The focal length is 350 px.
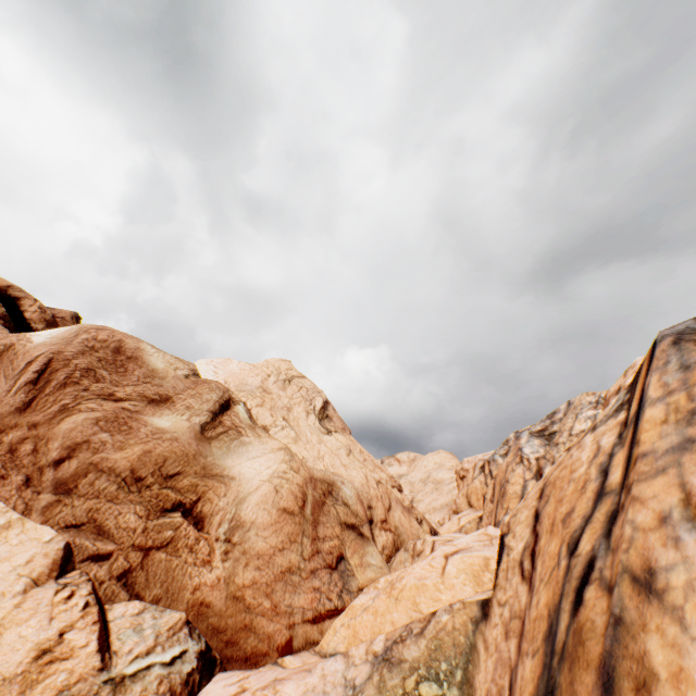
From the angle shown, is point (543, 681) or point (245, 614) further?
point (245, 614)

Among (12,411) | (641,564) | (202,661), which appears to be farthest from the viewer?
(12,411)

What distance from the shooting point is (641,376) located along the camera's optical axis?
15.3 feet

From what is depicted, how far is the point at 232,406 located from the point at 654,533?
15416mm

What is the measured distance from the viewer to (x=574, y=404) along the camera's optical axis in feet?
84.8

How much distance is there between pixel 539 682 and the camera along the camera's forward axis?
12.5 ft

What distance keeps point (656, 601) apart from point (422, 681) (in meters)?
6.81

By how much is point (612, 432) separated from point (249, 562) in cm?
1159

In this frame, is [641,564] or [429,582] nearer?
[641,564]

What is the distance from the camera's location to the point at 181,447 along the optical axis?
13453 millimetres

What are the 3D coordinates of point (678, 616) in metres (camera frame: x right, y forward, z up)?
(2.15, 2.27, -1.75)

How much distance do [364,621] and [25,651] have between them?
9.02 meters

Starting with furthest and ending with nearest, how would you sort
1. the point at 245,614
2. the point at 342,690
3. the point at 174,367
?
the point at 174,367 > the point at 245,614 > the point at 342,690

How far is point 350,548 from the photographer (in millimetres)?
14758

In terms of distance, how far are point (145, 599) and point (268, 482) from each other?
4909 mm

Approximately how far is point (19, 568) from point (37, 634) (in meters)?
2.07

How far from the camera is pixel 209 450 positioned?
1417 centimetres

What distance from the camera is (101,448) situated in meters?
12.3

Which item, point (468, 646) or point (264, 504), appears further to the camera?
point (264, 504)

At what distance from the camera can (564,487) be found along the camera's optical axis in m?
5.67

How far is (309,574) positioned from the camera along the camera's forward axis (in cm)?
1254

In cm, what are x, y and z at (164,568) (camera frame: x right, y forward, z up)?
(-584, 1109, -702)

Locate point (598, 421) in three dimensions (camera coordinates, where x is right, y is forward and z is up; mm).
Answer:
(4361, 6055, -1277)
